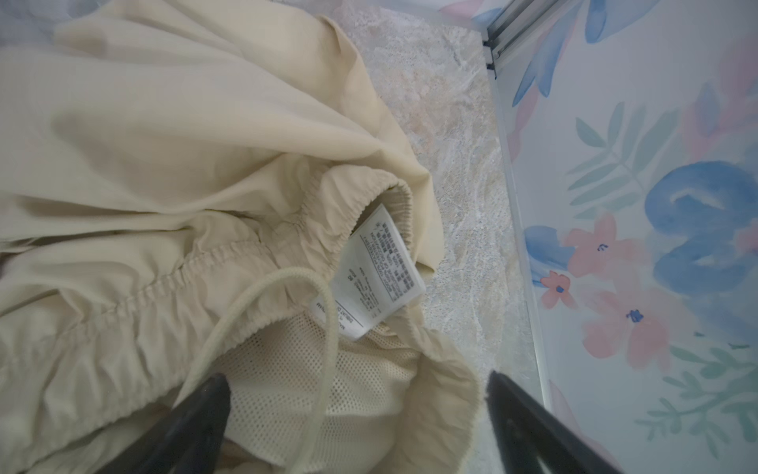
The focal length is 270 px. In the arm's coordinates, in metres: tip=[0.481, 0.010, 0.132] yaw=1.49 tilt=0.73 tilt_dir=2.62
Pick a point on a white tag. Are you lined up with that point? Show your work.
White tag: at (377, 267)
Spot straight below the gripper: (302, 336)
Offset right in the picture ≈ 0.019 m
Offset up in the picture ≈ 0.042 m
Picture right, in the arm's axes = (cos(yaw), sin(yaw)) = (cos(1.49), sin(1.49)) = (0.081, 0.997)
Picture up, in the arm's axes = (-sin(yaw), cos(yaw)) = (-0.997, 0.081)
Move = offset right × picture right + offset up × picture up = 0.019 × (0.081, 0.997) + 0.042 × (-0.997, 0.081) = (-0.040, 0.022) m
Target = tip + move = (0.481, 0.010) + (-0.040, 0.022) = (0.441, 0.032) m
Distance to move = √((-0.040)² + 0.022²) = 0.046 m
Lined up (within 0.02 m)? 0.046 ≥ 0.02, so no
